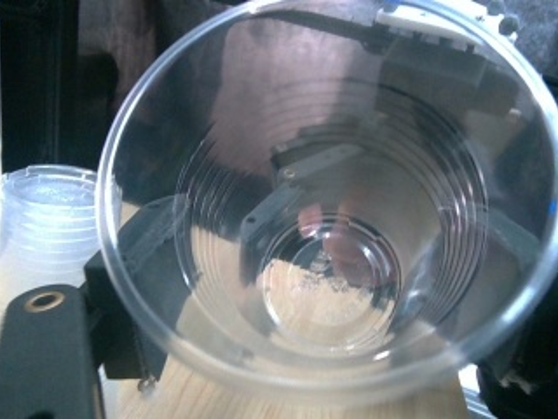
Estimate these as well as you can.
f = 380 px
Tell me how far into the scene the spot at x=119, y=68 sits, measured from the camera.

approx. 139.3 centimeters

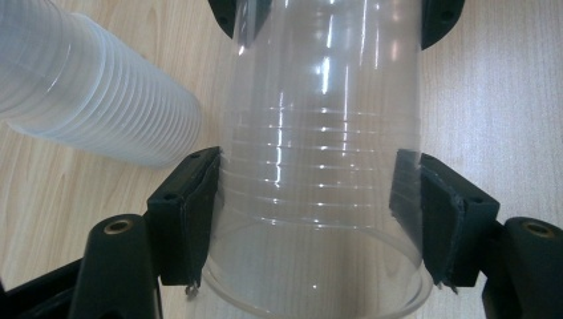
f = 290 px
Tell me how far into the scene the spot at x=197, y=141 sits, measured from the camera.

approx. 22.6 centimeters

